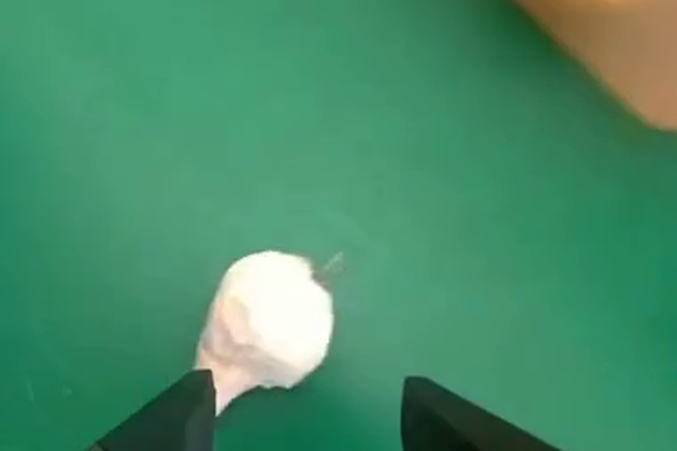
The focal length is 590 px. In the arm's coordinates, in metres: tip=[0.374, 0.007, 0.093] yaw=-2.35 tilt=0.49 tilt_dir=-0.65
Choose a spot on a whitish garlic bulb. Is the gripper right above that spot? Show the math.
Whitish garlic bulb: at (263, 347)
Going straight down, the gripper lands at: (307, 383)
Gap right in the picture ≈ -0.013 m
Gap up in the picture ≈ 0.011 m
Picture right, in the arm's axes = (cos(yaw), sin(yaw)) = (cos(-2.35), sin(-2.35)) = (-0.703, -0.711)
Picture up, in the arm's axes = (-sin(yaw), cos(yaw)) = (0.711, -0.703)
Move = gap right × picture right + gap up × picture up = -0.013 × (-0.703, -0.711) + 0.011 × (0.711, -0.703) = (0.017, 0.002) m
Goal = tip + move = (0.374, 0.007) + (0.017, 0.002) = (0.391, 0.009) m
Length of the move = √(0.017² + 0.002²) = 0.017 m
Lined up (within 0.02 m)? 0.017 < 0.02, so yes
